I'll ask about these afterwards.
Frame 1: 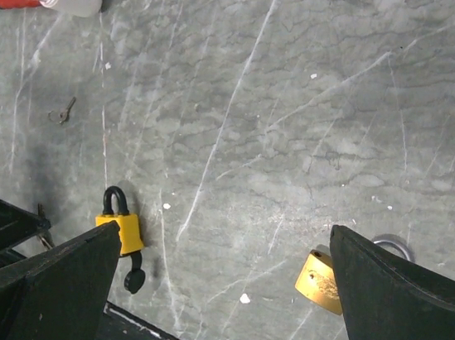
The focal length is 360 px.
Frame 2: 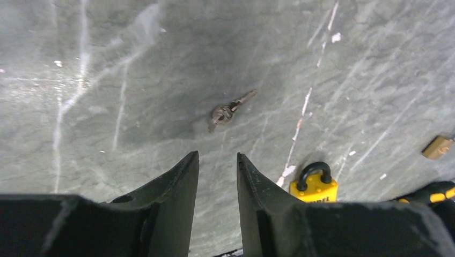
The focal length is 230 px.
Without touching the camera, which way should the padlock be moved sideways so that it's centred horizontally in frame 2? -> left
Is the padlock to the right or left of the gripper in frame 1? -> left
